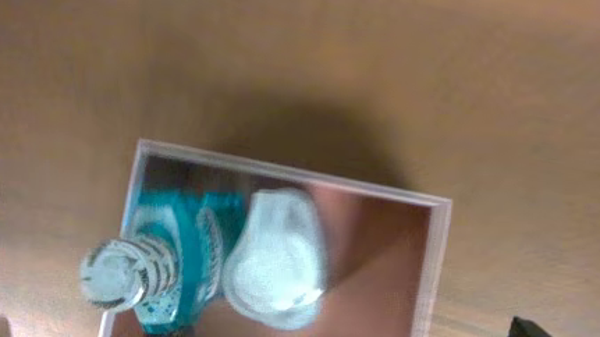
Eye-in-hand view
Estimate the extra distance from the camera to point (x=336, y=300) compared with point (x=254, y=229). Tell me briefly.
Approximately 15.6 centimeters.
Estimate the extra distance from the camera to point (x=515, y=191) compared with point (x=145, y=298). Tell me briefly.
Approximately 14.6 centimeters.
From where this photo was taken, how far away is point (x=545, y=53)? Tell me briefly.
About 35.0 centimeters.
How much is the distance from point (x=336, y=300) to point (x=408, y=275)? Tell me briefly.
Estimated: 6.1 centimeters.
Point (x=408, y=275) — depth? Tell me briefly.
Close to 34.8 centimeters.
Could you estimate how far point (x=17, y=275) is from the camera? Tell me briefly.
Roughly 38.8 centimeters from the viewpoint.
